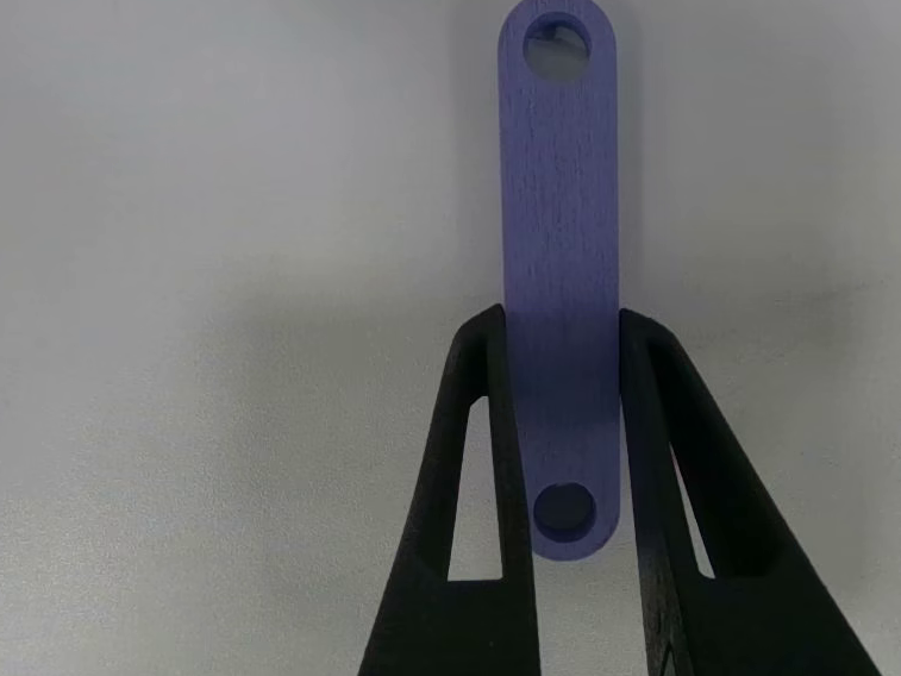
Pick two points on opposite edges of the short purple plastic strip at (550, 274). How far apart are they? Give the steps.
Actual size: about 1.6 cm
Endpoints: (503, 275), (617, 274)
Apparent size = sqrt((617 - 503)^2 + (275 - 274)^2) = 114 px
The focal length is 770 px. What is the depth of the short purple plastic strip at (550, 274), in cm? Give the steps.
Distance from the camera = focal length * actual size / apparent size = 770 * 1.6 / 114 = 10.8 cm
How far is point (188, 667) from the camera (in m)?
0.132
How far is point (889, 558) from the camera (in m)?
0.129
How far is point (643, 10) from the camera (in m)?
0.119
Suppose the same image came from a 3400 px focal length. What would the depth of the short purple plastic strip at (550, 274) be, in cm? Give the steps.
Distance from the camera = focal length * actual size / apparent size = 3400 * 1.6 / 114 = 47.7 cm
